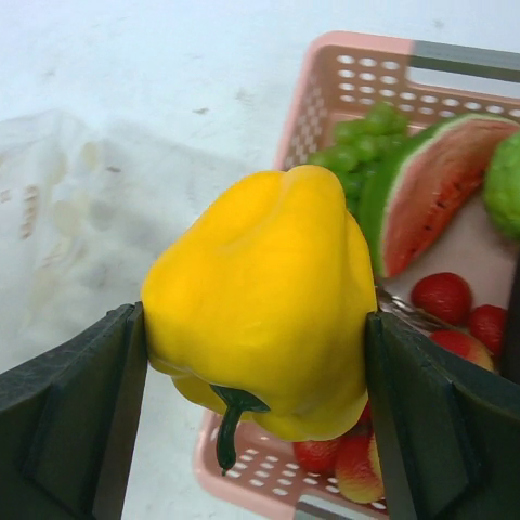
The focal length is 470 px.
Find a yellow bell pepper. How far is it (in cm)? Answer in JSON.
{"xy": [258, 287], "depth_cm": 11.8}
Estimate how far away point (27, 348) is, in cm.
39.9
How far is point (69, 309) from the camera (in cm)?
39.8
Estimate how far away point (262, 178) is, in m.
0.156
